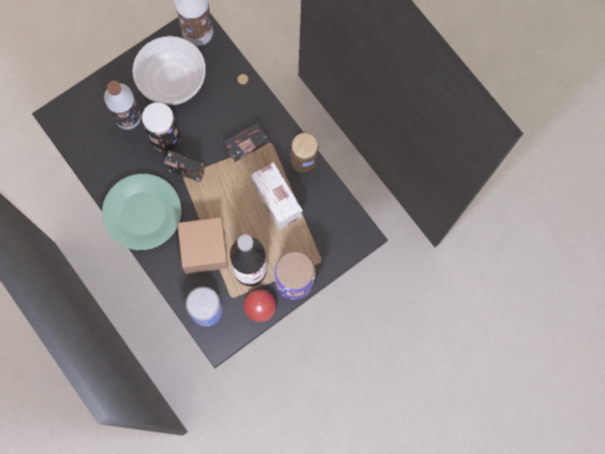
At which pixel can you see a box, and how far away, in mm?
(276, 196), 2105 mm

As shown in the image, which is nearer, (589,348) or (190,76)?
(190,76)

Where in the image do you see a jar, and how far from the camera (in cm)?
(161, 127), 206.5 cm

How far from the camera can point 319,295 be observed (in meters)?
3.085

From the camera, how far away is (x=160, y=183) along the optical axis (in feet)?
7.104

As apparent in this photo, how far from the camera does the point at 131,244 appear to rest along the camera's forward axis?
2.130 metres

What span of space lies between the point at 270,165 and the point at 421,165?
0.725 meters

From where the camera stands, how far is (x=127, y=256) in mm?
3103

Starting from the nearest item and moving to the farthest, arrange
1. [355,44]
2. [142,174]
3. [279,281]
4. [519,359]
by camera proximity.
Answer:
[279,281]
[142,174]
[355,44]
[519,359]

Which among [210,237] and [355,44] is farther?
[355,44]

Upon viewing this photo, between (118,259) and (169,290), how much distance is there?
3.365 feet

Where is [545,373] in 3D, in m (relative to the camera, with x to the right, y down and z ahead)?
(0.802, 0.481, 3.040)

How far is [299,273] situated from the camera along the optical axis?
78.61 inches

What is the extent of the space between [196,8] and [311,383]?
139.6 cm

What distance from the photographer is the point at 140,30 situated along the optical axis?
10.814 feet

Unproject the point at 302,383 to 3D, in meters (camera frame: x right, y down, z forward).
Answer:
(-0.002, 0.512, 3.016)

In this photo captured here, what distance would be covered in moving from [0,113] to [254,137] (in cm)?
140.4

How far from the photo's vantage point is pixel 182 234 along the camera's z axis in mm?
2072

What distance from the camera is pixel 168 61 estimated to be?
7.376 ft
